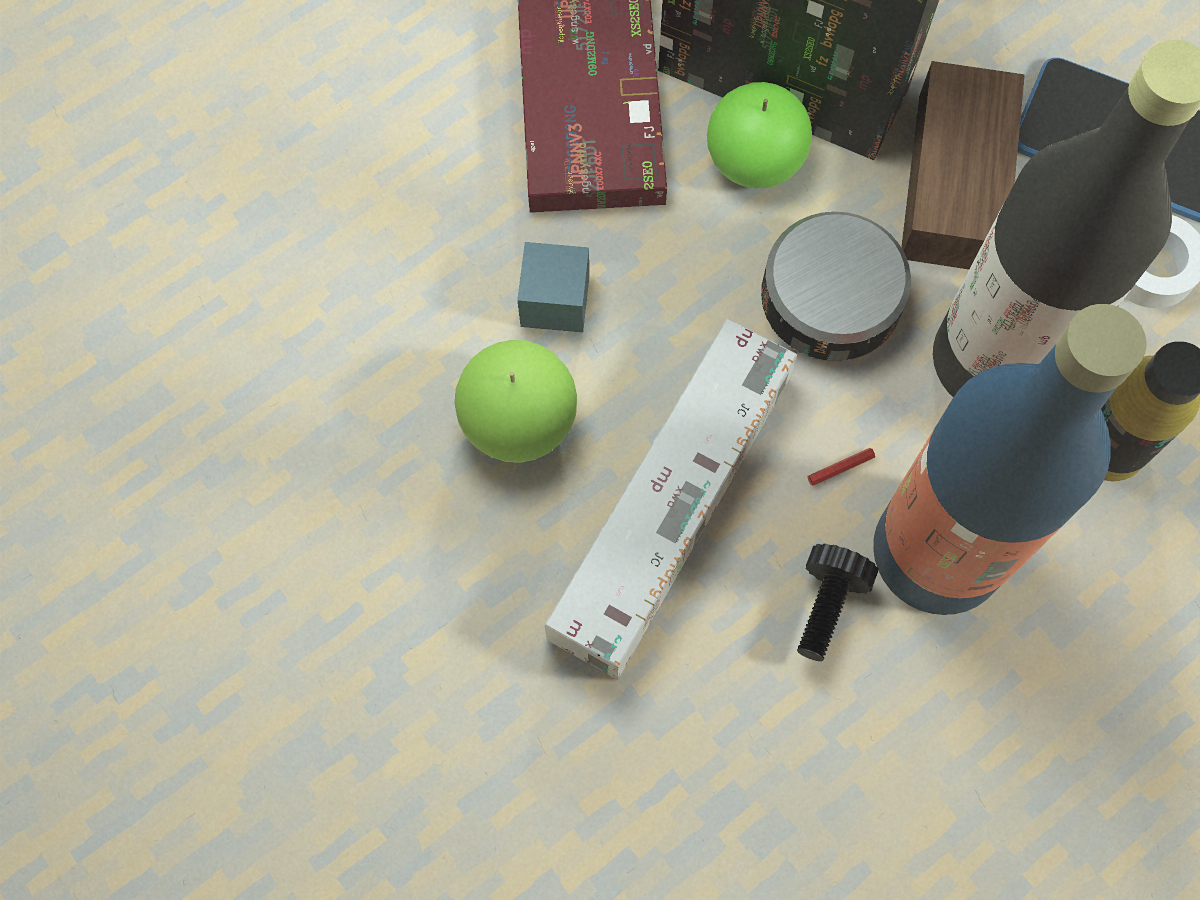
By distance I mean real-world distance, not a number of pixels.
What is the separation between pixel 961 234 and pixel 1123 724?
0.292m

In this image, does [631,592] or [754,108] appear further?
[754,108]

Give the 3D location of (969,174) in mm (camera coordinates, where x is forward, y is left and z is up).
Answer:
(895, -219, 164)

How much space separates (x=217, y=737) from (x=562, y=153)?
397mm

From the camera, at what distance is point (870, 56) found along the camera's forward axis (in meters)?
0.850

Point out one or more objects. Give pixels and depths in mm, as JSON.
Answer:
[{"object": "can", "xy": [835, 286], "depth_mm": 875}]

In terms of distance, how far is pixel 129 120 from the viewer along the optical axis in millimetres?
952

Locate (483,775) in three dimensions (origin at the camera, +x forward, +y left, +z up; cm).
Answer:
(81.8, 6.3, -17.7)

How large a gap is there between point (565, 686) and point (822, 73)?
15.19 inches

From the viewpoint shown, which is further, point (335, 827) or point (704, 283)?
point (704, 283)

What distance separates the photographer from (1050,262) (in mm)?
712

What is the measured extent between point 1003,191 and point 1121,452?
6.80 inches

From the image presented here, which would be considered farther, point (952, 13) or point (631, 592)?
point (952, 13)

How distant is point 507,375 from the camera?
0.826m

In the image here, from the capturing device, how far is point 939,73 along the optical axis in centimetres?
91.8

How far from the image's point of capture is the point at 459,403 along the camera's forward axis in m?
0.839

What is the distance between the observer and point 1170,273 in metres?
0.916

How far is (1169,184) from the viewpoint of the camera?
3.040 ft
